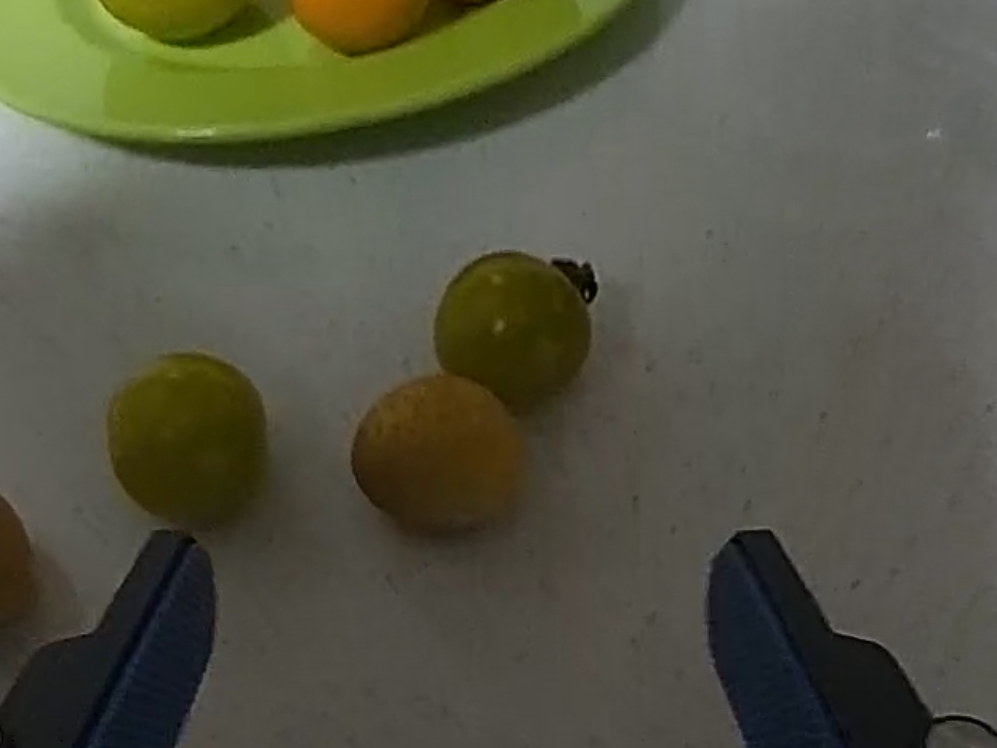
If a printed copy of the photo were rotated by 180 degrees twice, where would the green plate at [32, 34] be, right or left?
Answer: left
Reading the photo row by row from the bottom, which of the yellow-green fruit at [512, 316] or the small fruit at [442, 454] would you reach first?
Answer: the small fruit
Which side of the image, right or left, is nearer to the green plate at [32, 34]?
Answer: left
